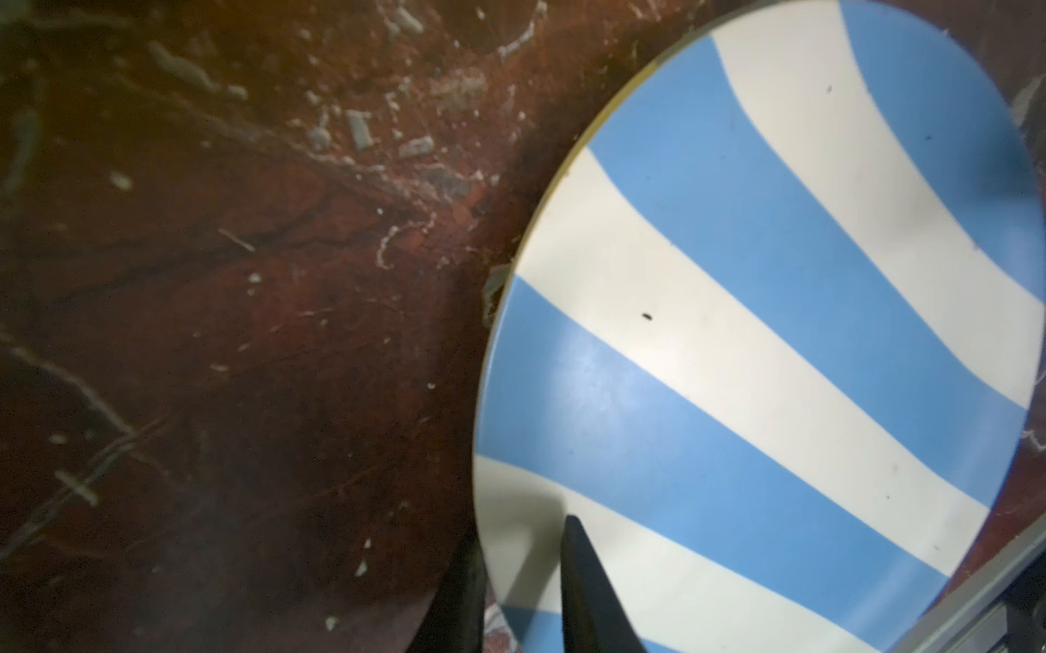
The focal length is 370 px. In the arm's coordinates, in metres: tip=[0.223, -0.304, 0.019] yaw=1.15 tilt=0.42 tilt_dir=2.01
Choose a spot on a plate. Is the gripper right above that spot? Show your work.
Plate: at (757, 388)
Spot straight below the gripper: (519, 537)
Offset right in the image ≈ 0.069 m
Offset up in the image ≈ 0.032 m
Image right, in the arm's axes = (cos(yaw), sin(yaw)) = (cos(1.15), sin(1.15)) = (0.408, 0.913)
Image up, in the arm's axes = (-sin(yaw), cos(yaw)) = (-0.913, 0.408)
Move = offset right × image right + offset up × image up = 0.069 × (0.408, 0.913) + 0.032 × (-0.913, 0.408) = (-0.001, 0.076) m
Target = tip + move = (0.223, -0.304) + (-0.001, 0.076) = (0.222, -0.228) m
Length of the move = √((-0.001)² + 0.076²) = 0.076 m
Lined up (within 0.02 m)? 0.076 ≥ 0.02, so no
